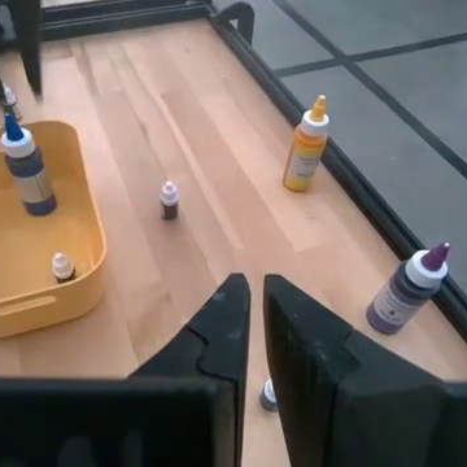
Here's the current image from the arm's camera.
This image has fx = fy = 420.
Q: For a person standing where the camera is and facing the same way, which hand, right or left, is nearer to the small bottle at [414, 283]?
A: right
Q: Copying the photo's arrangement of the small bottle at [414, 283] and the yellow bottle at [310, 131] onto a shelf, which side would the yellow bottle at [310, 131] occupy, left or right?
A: left
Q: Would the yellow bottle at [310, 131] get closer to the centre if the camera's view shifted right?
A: yes
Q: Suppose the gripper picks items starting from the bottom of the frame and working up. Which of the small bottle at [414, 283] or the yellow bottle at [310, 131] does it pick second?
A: the yellow bottle
